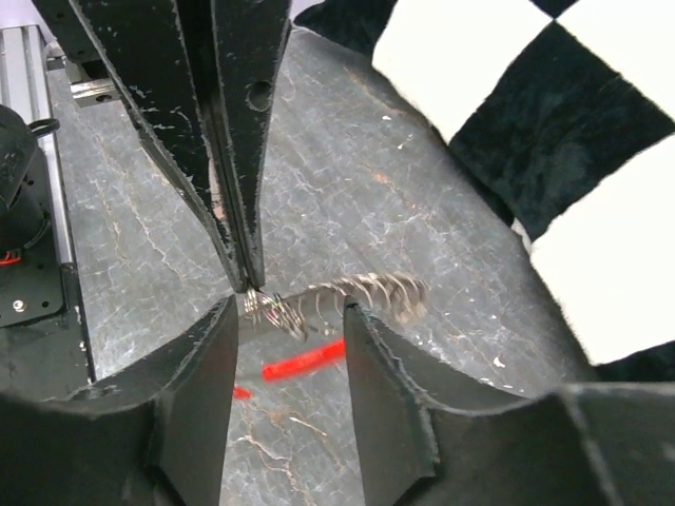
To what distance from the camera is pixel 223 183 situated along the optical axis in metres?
0.14

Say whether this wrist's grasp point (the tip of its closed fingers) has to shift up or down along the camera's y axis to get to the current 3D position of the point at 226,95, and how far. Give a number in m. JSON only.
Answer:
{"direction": "up", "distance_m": 0.061}

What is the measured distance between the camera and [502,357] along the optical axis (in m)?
0.45

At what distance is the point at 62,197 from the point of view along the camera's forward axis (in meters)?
0.44

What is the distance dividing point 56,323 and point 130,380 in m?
0.37

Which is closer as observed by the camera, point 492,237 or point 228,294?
point 228,294

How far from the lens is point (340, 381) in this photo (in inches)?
15.98

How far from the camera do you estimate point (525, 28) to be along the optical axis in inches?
17.26

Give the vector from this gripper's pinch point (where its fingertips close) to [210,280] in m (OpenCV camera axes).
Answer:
(-0.107, 0.010, 0.281)

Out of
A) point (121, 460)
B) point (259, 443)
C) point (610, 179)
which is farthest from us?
point (610, 179)

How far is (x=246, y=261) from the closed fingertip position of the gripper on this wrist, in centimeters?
2.9

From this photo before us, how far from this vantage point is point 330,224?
1.589 feet

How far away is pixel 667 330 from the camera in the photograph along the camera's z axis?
370 millimetres

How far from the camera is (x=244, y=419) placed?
0.38 m

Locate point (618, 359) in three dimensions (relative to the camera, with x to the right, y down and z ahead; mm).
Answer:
(219, 84, 377)

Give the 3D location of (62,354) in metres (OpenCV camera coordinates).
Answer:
(-0.237, 0.088, 0.370)

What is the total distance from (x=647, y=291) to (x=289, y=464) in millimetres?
316

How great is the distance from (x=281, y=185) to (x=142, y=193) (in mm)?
147

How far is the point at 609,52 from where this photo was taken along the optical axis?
41.0cm

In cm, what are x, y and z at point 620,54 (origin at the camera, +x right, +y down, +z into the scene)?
(23.8, -16.8, 40.7)

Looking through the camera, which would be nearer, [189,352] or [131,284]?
[189,352]

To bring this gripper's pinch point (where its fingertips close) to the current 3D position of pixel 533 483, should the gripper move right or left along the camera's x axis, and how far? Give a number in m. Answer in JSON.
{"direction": "right", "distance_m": 0.032}

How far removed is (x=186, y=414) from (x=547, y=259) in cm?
42.2

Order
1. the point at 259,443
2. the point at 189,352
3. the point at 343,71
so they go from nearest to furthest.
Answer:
the point at 189,352
the point at 259,443
the point at 343,71

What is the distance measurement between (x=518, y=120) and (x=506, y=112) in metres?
0.01

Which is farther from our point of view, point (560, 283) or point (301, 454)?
point (560, 283)

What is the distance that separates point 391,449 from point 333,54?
2.024 ft
